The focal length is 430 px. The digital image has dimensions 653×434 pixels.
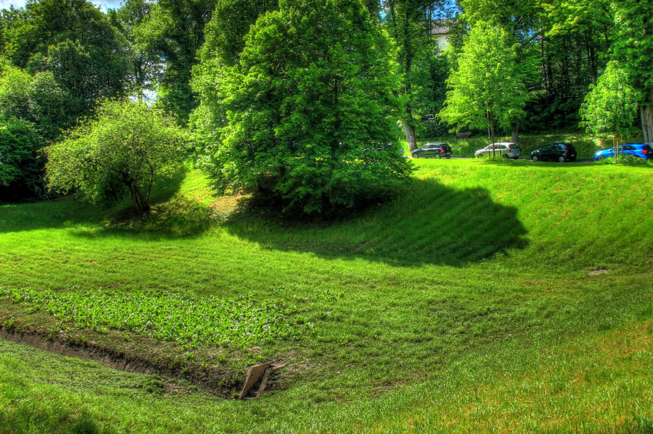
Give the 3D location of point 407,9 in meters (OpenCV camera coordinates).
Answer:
(8.18, -21.40, 42.53)

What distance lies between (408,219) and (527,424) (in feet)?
62.1

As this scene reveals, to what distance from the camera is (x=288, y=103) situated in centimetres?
2529

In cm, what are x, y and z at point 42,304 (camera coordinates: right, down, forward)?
(-1048, 313, 1543)

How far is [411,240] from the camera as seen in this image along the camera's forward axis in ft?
72.7

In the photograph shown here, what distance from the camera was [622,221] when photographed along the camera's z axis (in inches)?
769

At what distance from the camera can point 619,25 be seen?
1279 inches

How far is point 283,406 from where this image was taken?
383 inches

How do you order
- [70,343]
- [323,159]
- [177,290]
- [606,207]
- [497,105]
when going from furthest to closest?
[497,105]
[323,159]
[606,207]
[177,290]
[70,343]

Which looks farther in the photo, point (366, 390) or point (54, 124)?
point (54, 124)

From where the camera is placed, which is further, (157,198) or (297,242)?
(157,198)

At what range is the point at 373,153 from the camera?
25362 millimetres

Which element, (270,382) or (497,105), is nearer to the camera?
(270,382)

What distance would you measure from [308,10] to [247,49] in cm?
452

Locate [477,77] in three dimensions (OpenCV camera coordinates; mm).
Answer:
(12356, -11627, 35047)

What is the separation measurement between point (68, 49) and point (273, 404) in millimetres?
49469

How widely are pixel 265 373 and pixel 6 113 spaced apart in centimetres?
4343

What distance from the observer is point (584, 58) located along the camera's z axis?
49.0 meters

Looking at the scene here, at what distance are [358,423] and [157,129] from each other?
2813cm

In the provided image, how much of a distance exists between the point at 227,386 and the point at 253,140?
56.5ft

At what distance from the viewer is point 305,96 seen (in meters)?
24.7

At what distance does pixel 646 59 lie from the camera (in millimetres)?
31492

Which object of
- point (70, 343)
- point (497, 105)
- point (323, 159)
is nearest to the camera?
point (70, 343)
